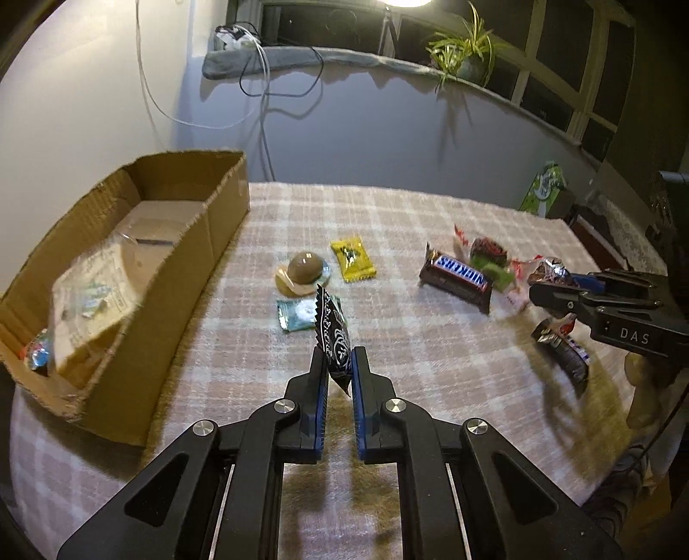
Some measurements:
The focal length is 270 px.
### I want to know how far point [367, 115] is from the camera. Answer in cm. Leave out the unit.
58.1

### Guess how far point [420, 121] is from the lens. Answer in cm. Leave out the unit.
60.1

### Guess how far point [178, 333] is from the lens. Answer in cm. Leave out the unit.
14.8

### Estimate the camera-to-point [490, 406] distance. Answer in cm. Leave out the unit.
14.8

